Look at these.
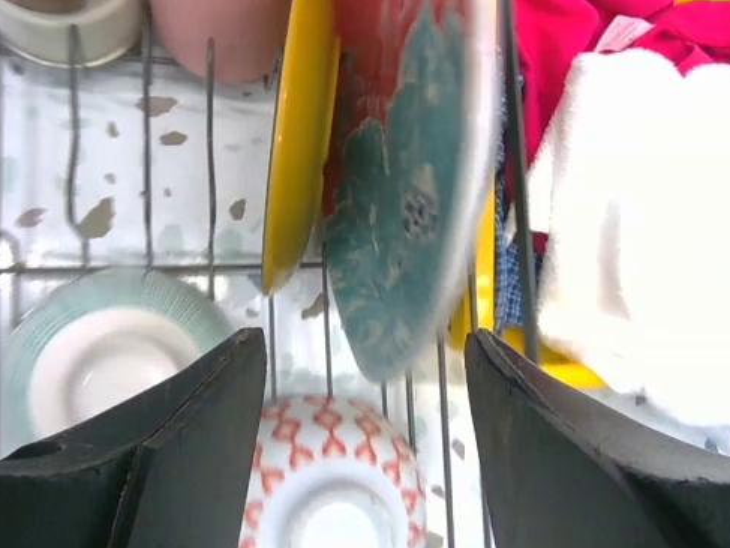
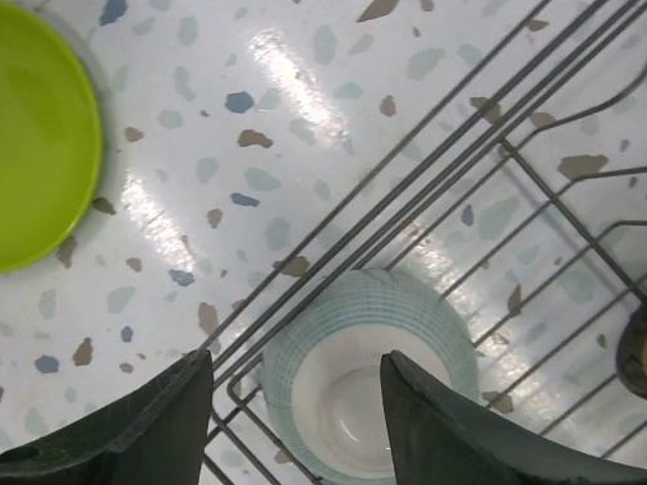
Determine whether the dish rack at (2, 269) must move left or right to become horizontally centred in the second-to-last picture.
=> Right
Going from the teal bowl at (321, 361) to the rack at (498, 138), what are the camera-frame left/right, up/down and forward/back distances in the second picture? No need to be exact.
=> Right: 96 millimeters, then up: 113 millimeters, then forward: 45 millimeters
